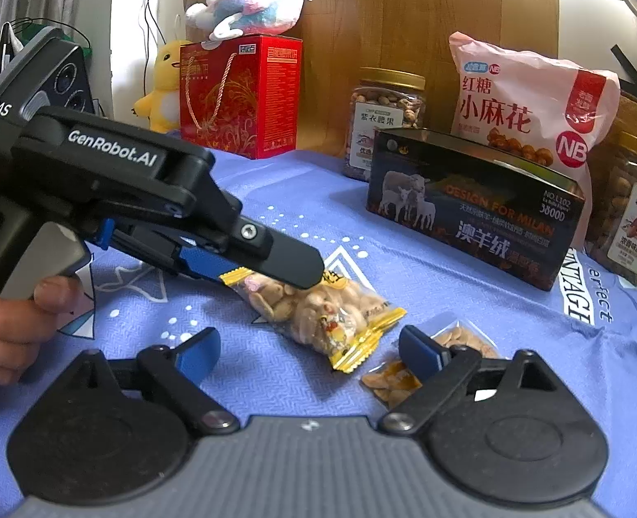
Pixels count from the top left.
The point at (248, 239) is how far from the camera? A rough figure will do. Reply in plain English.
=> Roughly 0.11 m from the viewpoint.
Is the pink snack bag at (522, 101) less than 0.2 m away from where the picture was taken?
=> nope
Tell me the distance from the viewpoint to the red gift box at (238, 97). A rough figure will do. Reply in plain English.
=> The depth is 0.40 m.
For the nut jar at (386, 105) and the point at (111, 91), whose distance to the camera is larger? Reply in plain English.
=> The point at (111, 91) is the more distant one.
